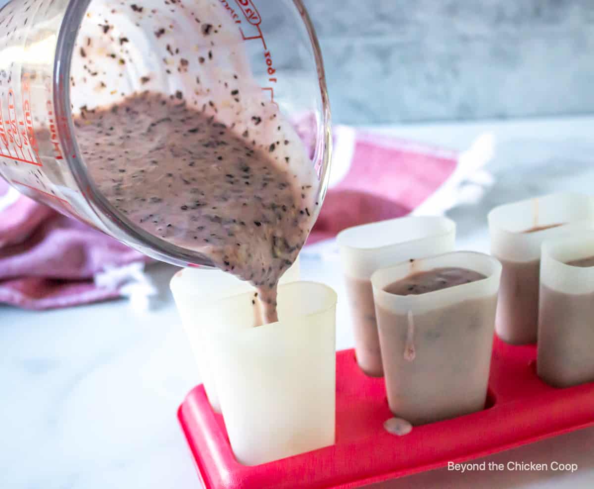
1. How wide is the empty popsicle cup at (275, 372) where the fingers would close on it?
5.2cm
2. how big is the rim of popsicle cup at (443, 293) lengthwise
5.7cm
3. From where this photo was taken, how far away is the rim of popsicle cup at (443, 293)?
43.5cm
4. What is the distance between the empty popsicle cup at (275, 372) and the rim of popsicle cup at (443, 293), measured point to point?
7.9cm
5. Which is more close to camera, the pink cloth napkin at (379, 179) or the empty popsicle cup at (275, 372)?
the empty popsicle cup
